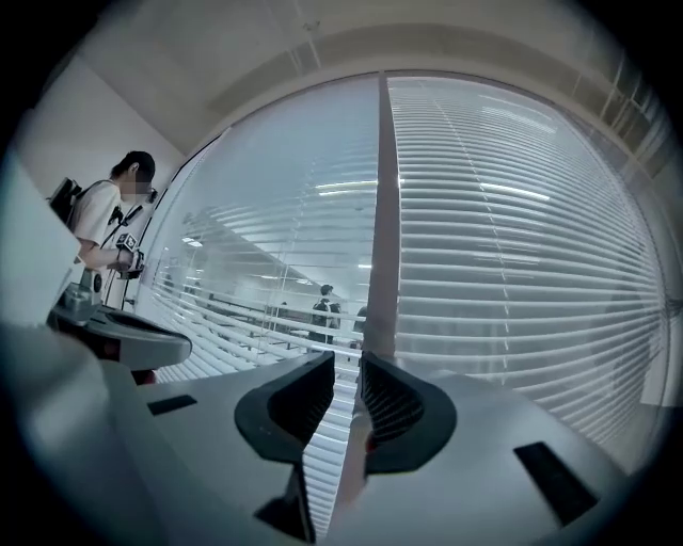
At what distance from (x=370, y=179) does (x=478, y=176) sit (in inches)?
7.17

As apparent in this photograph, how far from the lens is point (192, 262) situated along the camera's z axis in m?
0.339

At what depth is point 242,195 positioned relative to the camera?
355mm

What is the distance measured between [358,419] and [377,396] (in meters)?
0.089

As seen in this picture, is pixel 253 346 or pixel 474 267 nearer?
pixel 474 267

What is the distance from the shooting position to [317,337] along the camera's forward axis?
7.71 inches

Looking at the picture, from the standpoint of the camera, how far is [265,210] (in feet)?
1.007

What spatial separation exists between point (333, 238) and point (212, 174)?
67.2 centimetres

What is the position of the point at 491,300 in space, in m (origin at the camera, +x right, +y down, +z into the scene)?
(0.169, 0.033, 0.143)

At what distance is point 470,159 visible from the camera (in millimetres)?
206

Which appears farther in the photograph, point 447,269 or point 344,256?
point 344,256

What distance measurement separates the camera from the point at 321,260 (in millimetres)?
232

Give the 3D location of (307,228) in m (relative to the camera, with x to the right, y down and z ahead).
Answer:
(-0.057, -0.070, 0.259)

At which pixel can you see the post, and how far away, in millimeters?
(383, 214), 212 millimeters

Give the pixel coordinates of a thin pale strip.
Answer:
[354, 453]

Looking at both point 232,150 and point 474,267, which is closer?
point 474,267

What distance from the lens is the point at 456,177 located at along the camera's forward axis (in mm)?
202

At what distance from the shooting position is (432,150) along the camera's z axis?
0.759 ft

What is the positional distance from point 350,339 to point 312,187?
0.273 meters
